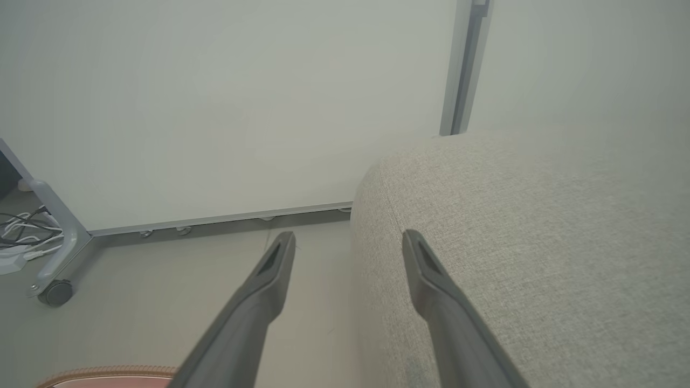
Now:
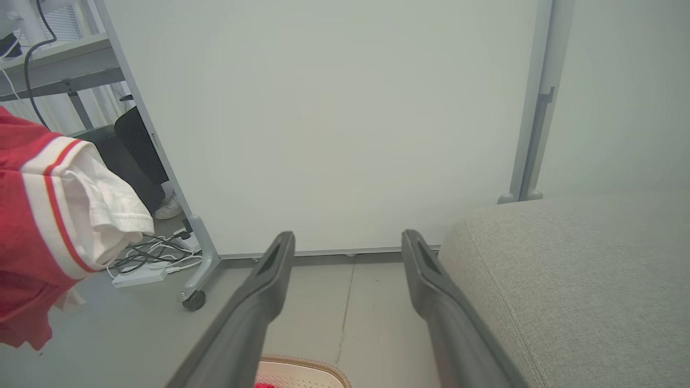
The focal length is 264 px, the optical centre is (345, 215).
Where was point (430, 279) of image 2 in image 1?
on the gripper
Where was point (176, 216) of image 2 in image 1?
hidden
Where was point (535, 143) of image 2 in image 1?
[466, 73]
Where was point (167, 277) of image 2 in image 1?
[26, 265]
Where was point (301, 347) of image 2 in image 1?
[195, 338]
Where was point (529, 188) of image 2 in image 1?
[461, 126]
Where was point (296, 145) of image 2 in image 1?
[159, 70]
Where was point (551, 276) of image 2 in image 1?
[485, 231]
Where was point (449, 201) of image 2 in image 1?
[373, 147]
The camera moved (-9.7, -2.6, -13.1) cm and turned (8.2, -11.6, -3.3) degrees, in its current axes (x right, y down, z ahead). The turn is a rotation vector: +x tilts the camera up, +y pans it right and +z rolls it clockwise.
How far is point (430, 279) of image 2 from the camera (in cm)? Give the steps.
In image 1: it moves with the camera, so can't triangulate
Depth ≈ 8.4 cm
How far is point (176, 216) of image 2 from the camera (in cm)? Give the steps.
In image 1: hidden, so can't triangulate
Depth ≈ 151.3 cm
